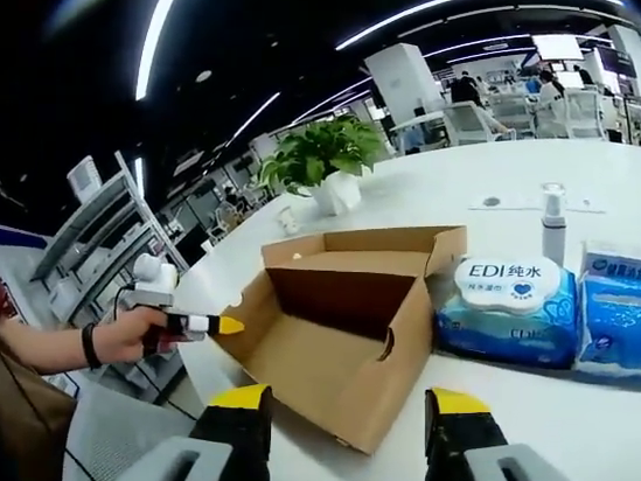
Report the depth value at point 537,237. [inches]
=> 10.4 inches
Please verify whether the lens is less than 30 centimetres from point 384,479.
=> yes
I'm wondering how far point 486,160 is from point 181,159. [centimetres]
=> 565.2 centimetres
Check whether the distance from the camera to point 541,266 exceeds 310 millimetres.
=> no
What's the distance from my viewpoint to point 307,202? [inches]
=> 45.7 inches
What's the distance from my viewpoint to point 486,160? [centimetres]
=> 61.7 centimetres
